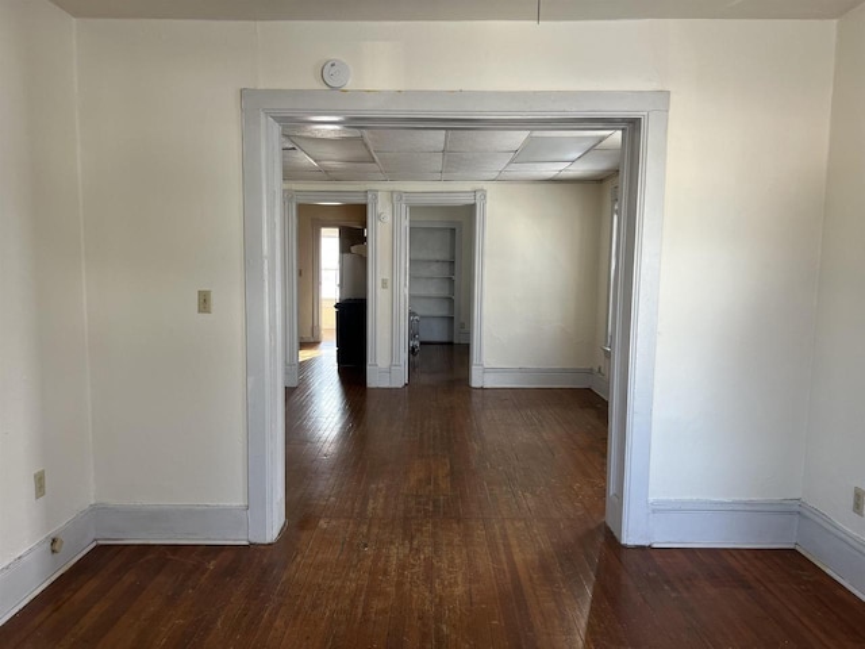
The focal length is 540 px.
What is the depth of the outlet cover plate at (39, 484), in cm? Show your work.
Endpoints: (38, 470), (40, 499)
Real size ≈ 12.1 cm
Size in the image = √((40 − 38)² + (499 − 470)²) = 29 px
Distance from the camera = focal length × real size / size in the image = 540 × 12.1 / 29 = 225.3 cm
